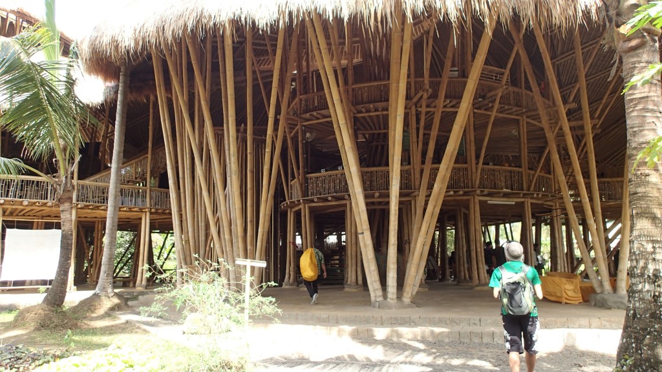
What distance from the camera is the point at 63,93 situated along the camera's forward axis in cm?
909

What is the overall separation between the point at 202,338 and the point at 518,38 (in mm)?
8443

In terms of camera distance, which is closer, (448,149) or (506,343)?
(506,343)

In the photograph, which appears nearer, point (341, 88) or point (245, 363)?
point (245, 363)

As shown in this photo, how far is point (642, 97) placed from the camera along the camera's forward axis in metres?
4.64

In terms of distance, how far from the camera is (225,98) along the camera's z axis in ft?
33.5

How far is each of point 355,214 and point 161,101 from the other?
5.88m

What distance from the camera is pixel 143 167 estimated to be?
17.5 metres

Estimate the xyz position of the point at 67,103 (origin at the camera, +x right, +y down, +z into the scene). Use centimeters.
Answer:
(-494, -156, 870)

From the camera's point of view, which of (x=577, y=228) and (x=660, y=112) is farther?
(x=577, y=228)

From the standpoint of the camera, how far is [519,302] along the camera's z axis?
4363 millimetres

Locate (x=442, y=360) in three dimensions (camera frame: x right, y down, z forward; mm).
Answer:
(1394, 2178, 5809)

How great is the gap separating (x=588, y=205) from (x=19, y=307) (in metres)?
14.4

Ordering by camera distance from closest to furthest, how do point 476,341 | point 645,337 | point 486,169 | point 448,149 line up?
point 645,337 < point 476,341 < point 448,149 < point 486,169

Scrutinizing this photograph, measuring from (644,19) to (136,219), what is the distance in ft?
63.2

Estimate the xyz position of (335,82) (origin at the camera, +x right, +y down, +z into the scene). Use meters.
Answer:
(0.08, -1.94, 8.73)

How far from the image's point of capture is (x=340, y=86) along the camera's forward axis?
398 inches

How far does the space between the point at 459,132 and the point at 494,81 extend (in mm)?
7022

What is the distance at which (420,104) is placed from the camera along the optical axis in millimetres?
13781

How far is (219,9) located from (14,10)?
12079 mm

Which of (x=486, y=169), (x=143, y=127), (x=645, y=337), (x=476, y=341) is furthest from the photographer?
(x=143, y=127)

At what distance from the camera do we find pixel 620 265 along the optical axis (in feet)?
30.0

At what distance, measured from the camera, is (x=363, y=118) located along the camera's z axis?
15094 millimetres
